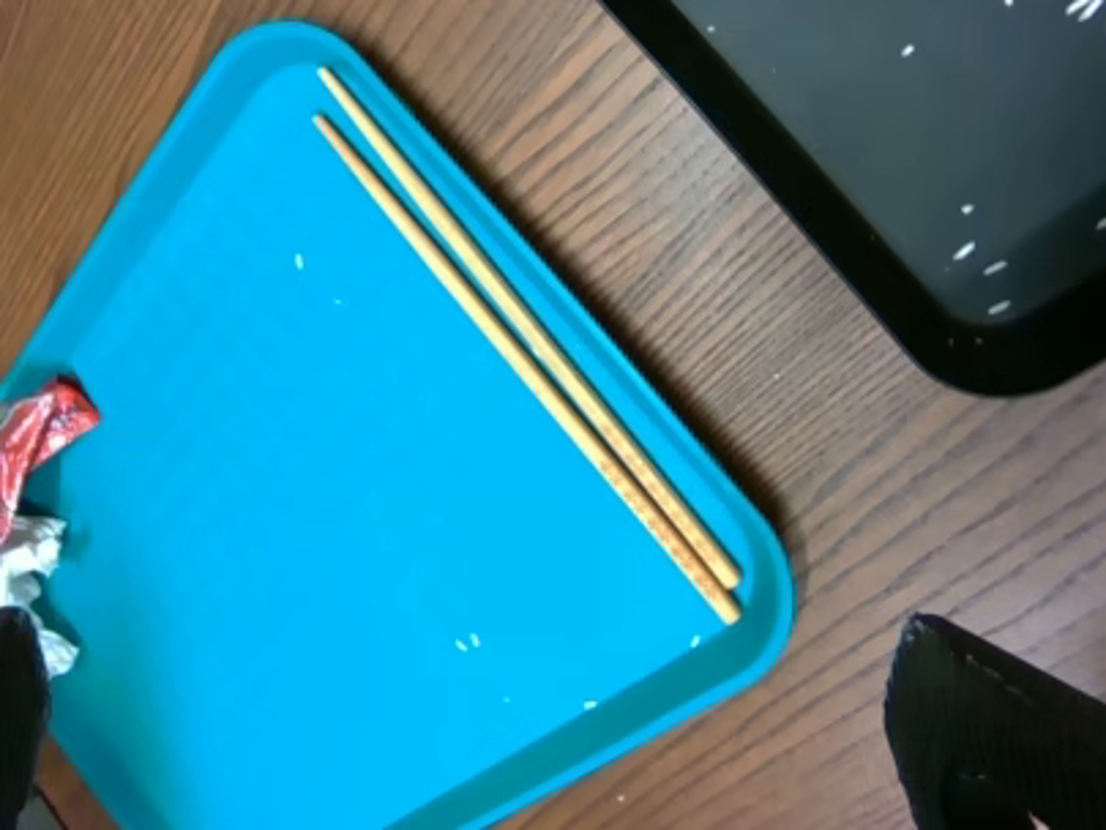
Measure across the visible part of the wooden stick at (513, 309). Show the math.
Actual span ≈ 24.3 cm
Edges: (319, 70), (736, 583)
Apparent span = √((736 - 319)² + (583 - 70)²) = 661 px
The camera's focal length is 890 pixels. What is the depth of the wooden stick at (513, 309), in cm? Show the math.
Depth = focal length · actual span / apparent span = 890 · 24.3 / 661 = 32.7 cm
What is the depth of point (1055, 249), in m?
0.252
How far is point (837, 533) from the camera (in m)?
0.300
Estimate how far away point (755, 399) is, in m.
0.301
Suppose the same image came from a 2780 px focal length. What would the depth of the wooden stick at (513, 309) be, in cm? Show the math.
Depth = focal length · actual span / apparent span = 2780 · 24.3 / 661 = 102.2 cm
